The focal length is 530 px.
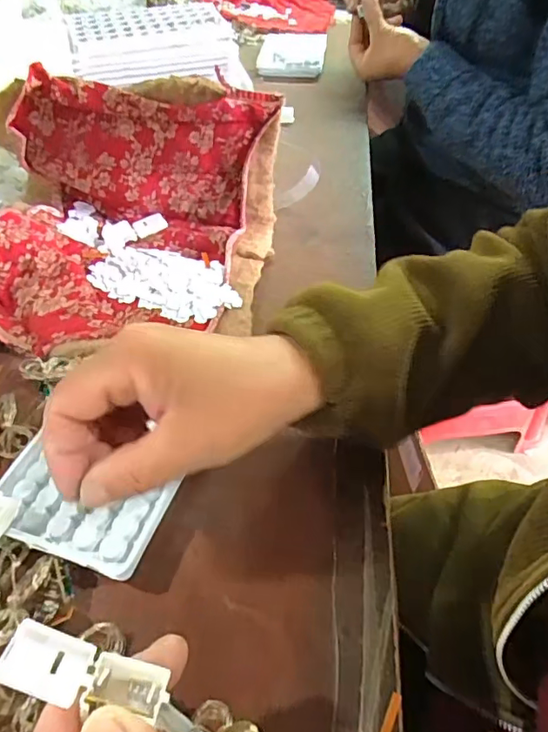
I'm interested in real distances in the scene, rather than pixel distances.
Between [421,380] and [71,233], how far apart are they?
32.6 cm

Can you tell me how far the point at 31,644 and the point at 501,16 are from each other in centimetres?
69.1

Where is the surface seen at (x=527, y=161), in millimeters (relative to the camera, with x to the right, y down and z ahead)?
(277, -224, 561)

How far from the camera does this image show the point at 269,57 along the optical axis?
74.2 cm

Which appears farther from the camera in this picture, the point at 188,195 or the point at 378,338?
the point at 188,195

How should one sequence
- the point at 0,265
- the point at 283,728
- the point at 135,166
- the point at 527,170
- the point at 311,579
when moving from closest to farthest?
the point at 283,728 < the point at 311,579 < the point at 0,265 < the point at 135,166 < the point at 527,170

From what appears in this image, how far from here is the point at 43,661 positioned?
0.182 meters

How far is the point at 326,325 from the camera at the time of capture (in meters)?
0.257

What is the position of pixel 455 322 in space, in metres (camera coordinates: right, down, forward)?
(0.096, -0.023, 0.276)

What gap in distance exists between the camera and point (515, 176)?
58.0 centimetres

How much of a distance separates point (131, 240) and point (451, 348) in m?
0.295

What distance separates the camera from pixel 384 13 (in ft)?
2.192

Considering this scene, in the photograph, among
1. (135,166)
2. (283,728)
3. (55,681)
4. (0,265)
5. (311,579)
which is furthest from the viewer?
(135,166)

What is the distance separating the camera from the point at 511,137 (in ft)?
1.858

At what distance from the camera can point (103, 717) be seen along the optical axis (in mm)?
169

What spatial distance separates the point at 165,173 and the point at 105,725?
1.256 feet

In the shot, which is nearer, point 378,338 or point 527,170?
point 378,338

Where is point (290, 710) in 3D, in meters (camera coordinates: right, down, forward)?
(0.007, 0.150, 0.237)

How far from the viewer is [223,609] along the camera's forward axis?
267 millimetres

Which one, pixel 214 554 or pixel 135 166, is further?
pixel 135 166

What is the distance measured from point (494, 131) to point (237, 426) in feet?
1.714

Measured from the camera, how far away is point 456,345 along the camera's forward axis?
27.5cm

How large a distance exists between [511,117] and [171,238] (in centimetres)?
40.3
